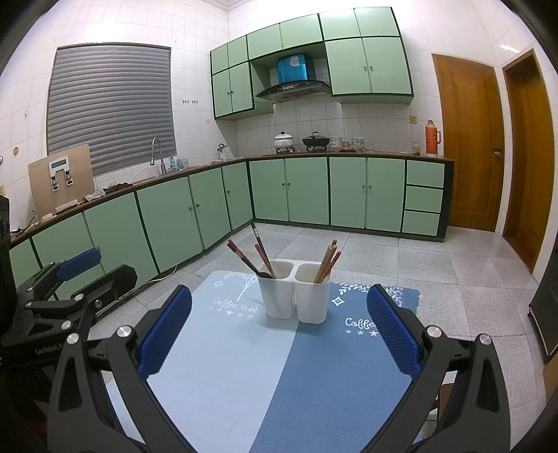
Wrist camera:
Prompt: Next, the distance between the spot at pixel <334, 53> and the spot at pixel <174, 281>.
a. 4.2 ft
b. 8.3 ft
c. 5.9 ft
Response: b

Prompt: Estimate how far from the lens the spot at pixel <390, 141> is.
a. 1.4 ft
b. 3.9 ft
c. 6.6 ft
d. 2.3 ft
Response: c

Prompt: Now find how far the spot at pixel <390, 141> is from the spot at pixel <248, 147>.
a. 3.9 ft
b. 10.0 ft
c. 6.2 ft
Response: c

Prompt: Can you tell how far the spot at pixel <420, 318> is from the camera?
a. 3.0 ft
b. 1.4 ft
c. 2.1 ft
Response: a

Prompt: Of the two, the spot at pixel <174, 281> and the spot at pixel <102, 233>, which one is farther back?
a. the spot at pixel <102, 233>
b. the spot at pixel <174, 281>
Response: b

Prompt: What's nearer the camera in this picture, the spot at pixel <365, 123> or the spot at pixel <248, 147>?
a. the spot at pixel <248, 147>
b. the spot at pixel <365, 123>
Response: b

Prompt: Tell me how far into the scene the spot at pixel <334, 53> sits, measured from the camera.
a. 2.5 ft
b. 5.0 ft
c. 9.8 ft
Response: b

